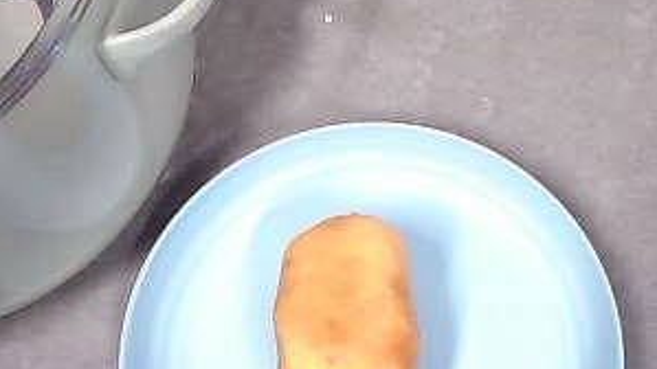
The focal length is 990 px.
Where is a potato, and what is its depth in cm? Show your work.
Position in the image: (343, 312)
Edge pixels: (278, 337), (416, 327)
Size in pixels = √((416 − 278)² + (337 − 327)²) = 138 px
Physical size ≈ 5.2 cm
Depth = focal length × physical size / size in pixels = 990 × 5.2 / 138 = 37.3 cm
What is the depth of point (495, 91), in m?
0.464
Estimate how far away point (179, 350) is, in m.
0.418
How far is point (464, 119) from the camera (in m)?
0.460
